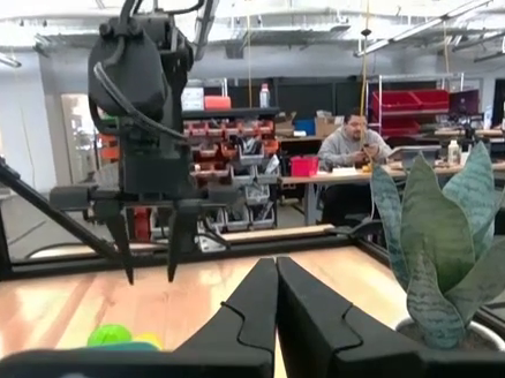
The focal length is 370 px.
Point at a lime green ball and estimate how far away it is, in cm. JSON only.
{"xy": [108, 334], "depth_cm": 43.3}
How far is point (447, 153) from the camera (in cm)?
324.6
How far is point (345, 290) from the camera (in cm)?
61.5
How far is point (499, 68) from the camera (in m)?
5.424
